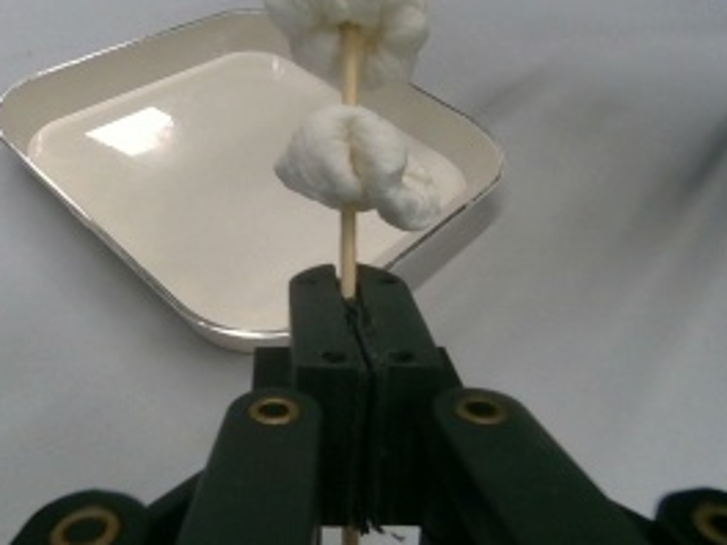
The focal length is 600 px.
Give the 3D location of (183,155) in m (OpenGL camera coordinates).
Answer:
(-0.070, 0.046, -0.226)

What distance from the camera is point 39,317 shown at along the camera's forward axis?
0.545 ft

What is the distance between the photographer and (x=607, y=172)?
0.283 m

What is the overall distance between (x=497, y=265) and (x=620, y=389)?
57 millimetres

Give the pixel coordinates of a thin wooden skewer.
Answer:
(345, 246)

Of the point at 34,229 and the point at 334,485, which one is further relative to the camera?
the point at 34,229

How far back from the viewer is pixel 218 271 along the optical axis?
0.628 ft

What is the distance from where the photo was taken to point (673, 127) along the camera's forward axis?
321 millimetres

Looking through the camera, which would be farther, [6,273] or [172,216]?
[172,216]

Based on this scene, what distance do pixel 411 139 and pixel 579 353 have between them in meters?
0.113

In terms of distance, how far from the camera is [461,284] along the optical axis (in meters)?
0.215

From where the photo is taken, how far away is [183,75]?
260 millimetres

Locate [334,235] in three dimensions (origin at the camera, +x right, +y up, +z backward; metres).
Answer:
(-0.011, 0.013, -0.215)

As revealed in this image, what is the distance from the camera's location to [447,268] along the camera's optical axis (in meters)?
0.219

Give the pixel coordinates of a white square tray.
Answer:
(191, 196)

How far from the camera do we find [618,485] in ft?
0.577

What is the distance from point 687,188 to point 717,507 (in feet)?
0.838

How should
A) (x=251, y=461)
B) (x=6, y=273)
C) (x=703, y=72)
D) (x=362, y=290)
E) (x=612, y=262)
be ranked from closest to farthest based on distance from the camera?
(x=251, y=461)
(x=362, y=290)
(x=6, y=273)
(x=612, y=262)
(x=703, y=72)

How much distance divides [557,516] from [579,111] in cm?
29.2
